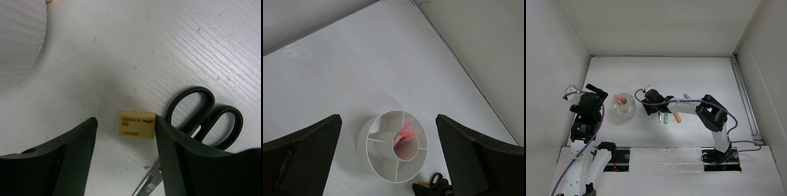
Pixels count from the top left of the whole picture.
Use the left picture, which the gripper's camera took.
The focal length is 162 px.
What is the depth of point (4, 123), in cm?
16.7
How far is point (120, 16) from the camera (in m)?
0.136
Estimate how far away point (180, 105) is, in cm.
14.5
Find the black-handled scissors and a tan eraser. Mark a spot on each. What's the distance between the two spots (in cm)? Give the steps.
Black-handled scissors: pixel (204, 118), depth ≈ 14.0 cm
Tan eraser: pixel (136, 124), depth ≈ 14.2 cm
Offset across the image ≈ 5.9 cm
Depth offset = 14.2 - 14.0 = 0.2 cm
Total distance = √(offset across the image² + depth offset²) = √(5.9² + 0.2²) = 5.9 cm
